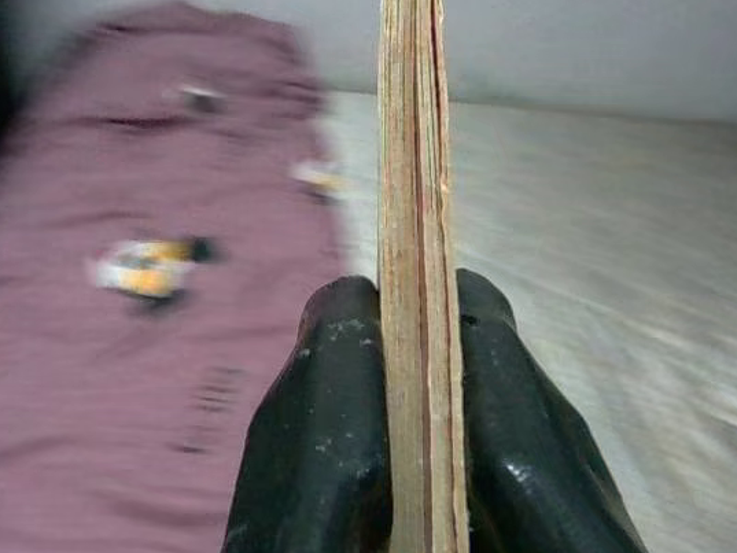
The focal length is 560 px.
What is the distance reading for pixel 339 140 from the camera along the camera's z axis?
1.038 meters

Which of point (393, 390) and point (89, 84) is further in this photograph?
point (89, 84)

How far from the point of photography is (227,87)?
0.990 m

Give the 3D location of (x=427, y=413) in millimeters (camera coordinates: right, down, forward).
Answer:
(7, 16, 65)

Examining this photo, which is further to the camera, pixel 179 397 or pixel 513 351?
pixel 179 397

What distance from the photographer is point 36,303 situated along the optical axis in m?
0.574

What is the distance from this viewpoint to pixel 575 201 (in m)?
0.989

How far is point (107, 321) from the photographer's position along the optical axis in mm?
569

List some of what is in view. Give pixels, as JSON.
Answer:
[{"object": "thin book", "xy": [415, 217]}]

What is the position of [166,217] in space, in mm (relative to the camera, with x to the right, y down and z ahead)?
(-262, -76, 719)

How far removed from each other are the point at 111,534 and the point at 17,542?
0.198 ft

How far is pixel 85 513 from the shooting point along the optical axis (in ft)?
1.327

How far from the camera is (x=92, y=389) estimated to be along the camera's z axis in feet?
1.635

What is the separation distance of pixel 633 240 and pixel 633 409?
39.1cm

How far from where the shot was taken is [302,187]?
2.731 feet

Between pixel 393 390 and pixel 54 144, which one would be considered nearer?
pixel 393 390

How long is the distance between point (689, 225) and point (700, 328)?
311mm

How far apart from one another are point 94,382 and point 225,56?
728mm
